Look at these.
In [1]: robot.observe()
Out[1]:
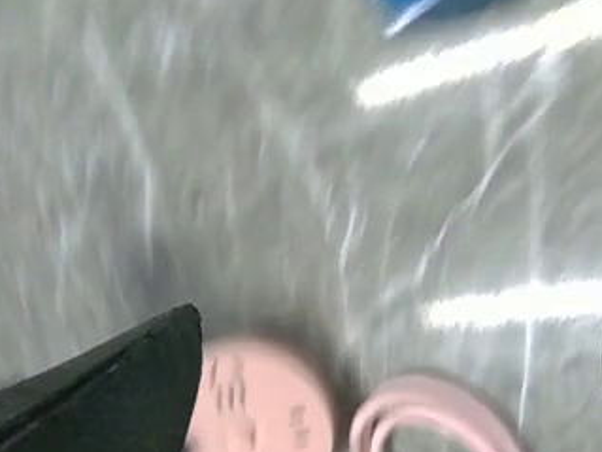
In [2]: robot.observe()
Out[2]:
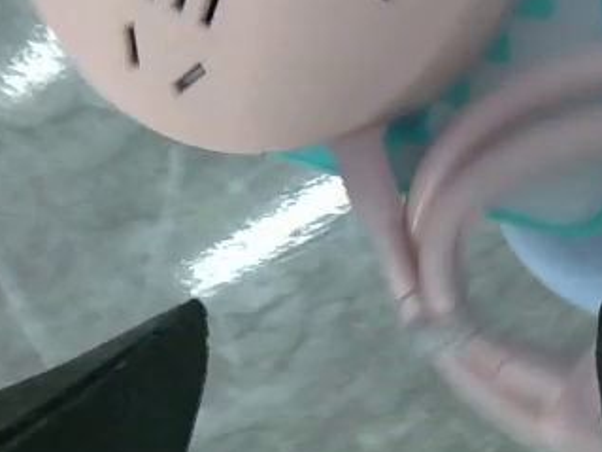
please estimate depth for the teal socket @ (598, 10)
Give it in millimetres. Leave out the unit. 138
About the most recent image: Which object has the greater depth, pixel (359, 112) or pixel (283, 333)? pixel (283, 333)
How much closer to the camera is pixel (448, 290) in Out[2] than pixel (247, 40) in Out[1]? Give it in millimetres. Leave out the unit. 232
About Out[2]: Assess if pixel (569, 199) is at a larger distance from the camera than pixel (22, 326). No
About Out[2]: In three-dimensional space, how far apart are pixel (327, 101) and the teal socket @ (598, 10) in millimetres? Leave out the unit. 56
